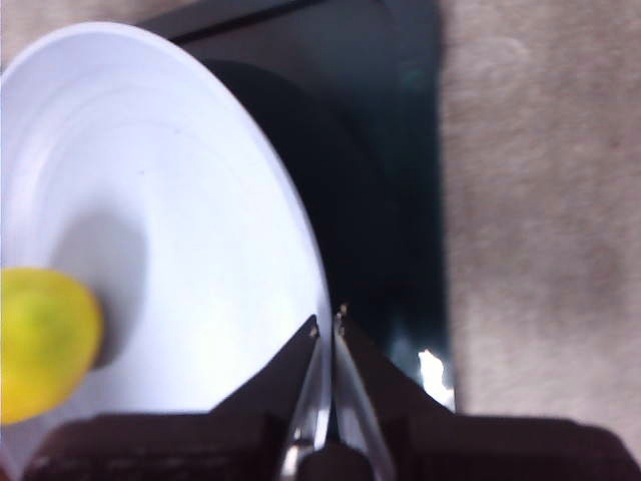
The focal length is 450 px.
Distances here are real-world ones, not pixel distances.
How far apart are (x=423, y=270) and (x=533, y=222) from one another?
0.112ft

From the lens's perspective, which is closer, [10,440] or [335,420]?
[335,420]

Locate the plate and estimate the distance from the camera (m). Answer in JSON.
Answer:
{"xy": [181, 200], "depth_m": 0.170}

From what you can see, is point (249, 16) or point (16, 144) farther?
point (16, 144)

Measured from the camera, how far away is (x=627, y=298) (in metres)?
0.121

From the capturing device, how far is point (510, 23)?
125 millimetres

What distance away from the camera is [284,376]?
92 millimetres

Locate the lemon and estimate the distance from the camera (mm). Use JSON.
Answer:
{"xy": [40, 342], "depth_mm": 156}

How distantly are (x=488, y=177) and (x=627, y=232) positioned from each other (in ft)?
0.125

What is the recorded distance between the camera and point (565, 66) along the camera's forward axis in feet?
0.395

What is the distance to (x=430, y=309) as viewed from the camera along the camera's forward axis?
0.461 ft

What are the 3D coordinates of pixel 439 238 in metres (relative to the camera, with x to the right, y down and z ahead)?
(0.033, 0.000, 0.136)

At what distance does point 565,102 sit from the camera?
0.398 feet

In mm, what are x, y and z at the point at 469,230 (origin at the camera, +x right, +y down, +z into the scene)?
(43, -2, 137)

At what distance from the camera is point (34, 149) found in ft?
0.612

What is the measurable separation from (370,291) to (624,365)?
7.3 cm

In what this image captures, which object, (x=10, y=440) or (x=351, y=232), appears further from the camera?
(x=10, y=440)

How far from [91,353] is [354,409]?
0.418 ft

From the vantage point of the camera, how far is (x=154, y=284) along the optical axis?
183 mm
